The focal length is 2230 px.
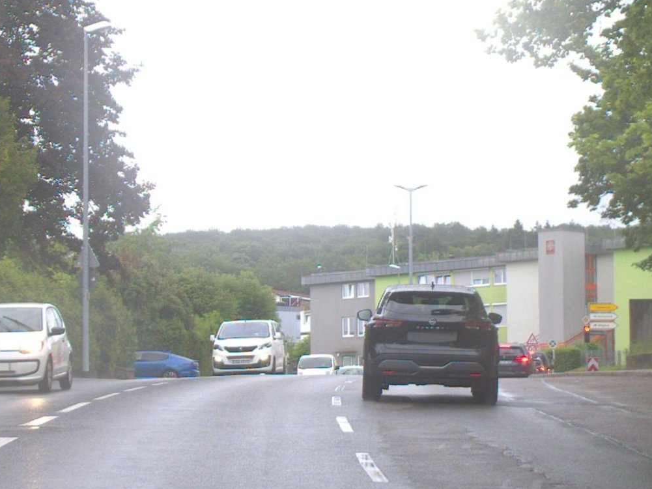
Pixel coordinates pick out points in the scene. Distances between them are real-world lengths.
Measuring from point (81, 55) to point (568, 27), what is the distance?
44.1m

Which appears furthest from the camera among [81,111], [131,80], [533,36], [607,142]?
[131,80]

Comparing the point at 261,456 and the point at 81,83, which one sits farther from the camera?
the point at 81,83

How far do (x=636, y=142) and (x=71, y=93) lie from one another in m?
22.0

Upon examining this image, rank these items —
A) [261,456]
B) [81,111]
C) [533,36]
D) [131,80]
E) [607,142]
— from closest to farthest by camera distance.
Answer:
[261,456]
[533,36]
[607,142]
[81,111]
[131,80]

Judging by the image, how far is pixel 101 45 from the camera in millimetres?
71540

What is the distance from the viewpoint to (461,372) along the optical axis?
95.9 ft

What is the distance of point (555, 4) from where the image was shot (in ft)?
109

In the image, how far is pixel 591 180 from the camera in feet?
201

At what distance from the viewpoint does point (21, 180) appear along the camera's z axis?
159 feet

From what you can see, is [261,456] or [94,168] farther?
[94,168]

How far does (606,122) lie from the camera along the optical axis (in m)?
59.2

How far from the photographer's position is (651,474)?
56.6 ft

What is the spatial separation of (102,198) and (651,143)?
66.5 ft

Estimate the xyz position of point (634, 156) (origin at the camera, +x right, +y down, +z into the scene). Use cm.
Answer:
(718, -202, 5237)

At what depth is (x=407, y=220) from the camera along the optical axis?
2924cm

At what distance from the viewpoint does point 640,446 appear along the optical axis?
68.2ft

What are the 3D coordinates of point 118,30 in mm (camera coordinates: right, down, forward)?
(-6680, -6813, 71595)

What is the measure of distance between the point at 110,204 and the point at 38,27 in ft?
20.2

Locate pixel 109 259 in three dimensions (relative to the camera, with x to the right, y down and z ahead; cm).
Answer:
(-717, 49, 7391)

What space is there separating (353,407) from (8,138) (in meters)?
23.3

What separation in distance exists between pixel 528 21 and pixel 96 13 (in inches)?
1562
